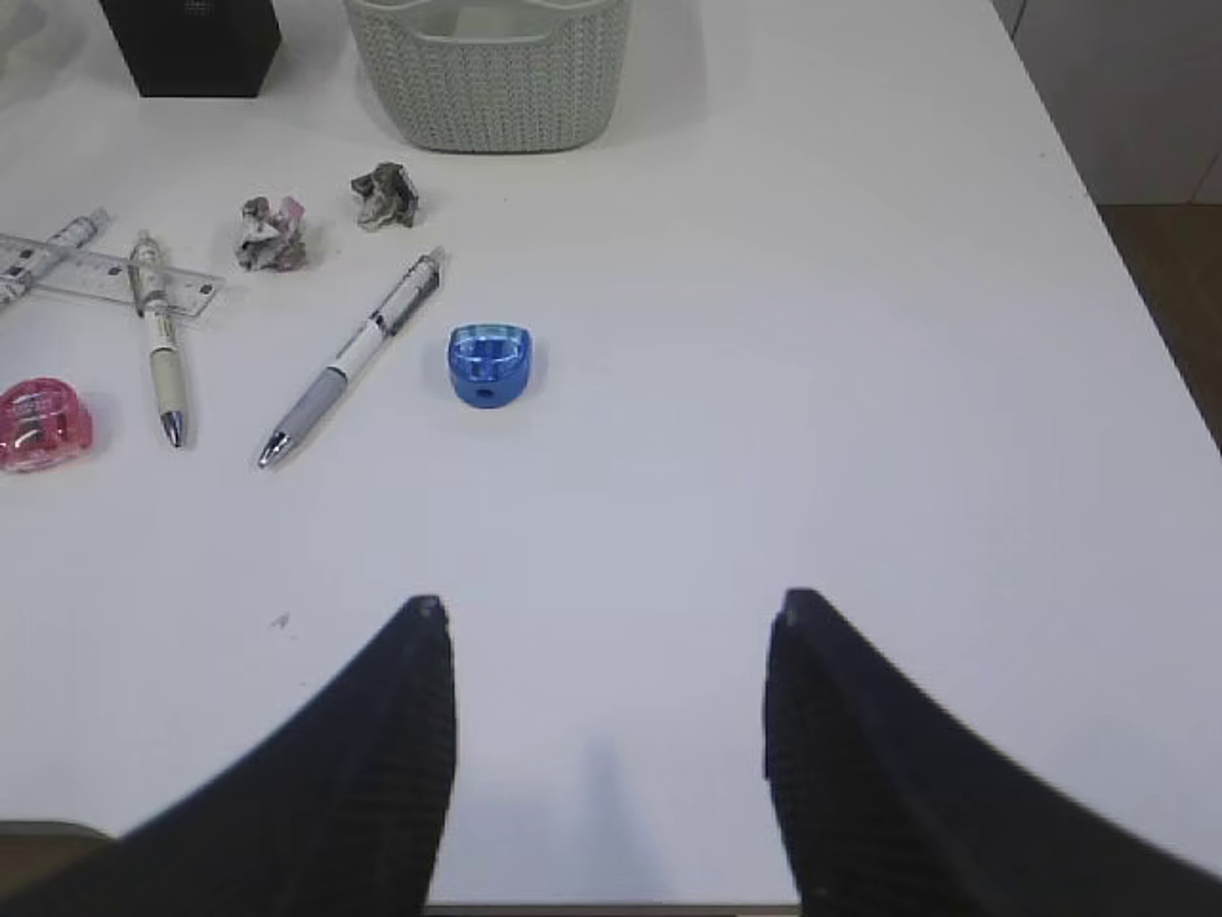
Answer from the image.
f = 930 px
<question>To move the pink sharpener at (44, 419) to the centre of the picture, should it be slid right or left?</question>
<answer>right</answer>
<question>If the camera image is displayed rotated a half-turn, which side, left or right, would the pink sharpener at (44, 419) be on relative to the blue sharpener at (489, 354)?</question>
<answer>right</answer>
